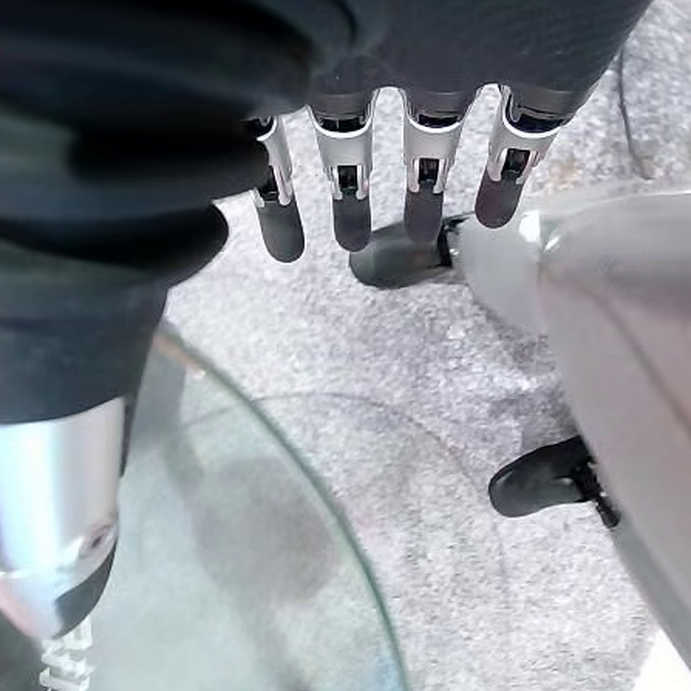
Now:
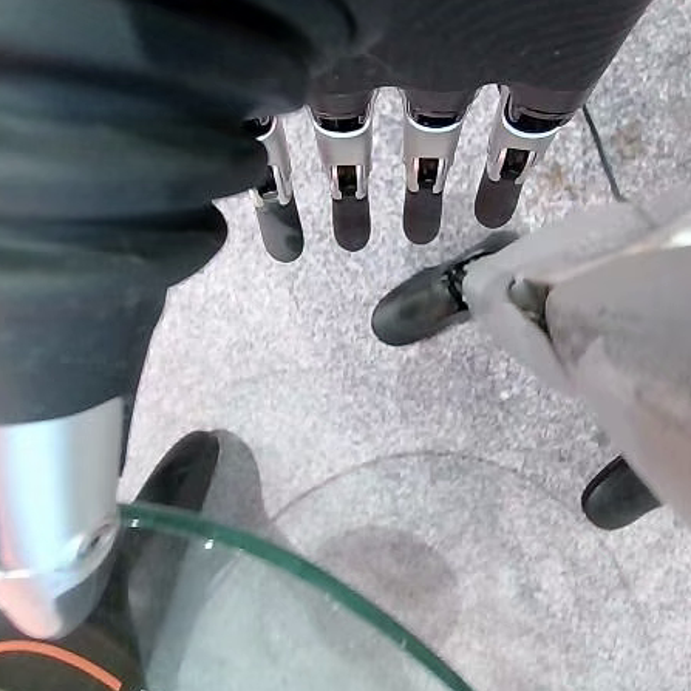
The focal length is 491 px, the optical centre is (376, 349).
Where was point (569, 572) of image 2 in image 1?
[456, 547]
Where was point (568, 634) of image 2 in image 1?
[437, 606]
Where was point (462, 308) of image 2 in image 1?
[445, 263]
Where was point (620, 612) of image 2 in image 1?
[490, 597]
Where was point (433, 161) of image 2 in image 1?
on the gripper
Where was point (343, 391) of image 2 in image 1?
[300, 315]
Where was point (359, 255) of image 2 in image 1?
hidden
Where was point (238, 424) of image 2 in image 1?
[181, 317]
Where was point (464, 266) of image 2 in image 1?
[458, 224]
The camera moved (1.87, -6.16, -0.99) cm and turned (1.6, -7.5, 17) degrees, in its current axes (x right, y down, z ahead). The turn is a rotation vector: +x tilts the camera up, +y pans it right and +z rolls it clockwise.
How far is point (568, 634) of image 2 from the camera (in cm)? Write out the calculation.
In image 1: (437, 606)
Lens distortion: small
With the camera's turn undone = (437, 606) rotated by (-1.6, 7.5, -17) degrees = (584, 593)
Shift in y = 593 - 634 = -41 px
Pixels from centre = 593 - 349 = 244 px
Depth = (focal length * move down - pixels from centre * move ahead) / shift = (491 * (-6.16) - 244 * (-0.99)) / (-41) = (-3024.56 - (-241.56)) / (-41) = -2783 / (-41) = 67.9 cm
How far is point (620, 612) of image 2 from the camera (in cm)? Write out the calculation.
In image 1: (490, 597)
Lens distortion: small
With the camera's turn undone = (490, 597) rotated by (-1.6, 7.5, -17) degrees = (637, 570)
Shift in y = 570 - 612 = -42 px
Pixels from centre = 570 - 349 = 221 px
Depth = (focal length * move down - pixels from centre * move ahead) / shift = (491 * (-6.16) - 221 * (-0.99)) / (-42) = (-3024.56 - (-218.79)) / (-42) = -2805.77 / (-42) = 66.8 cm
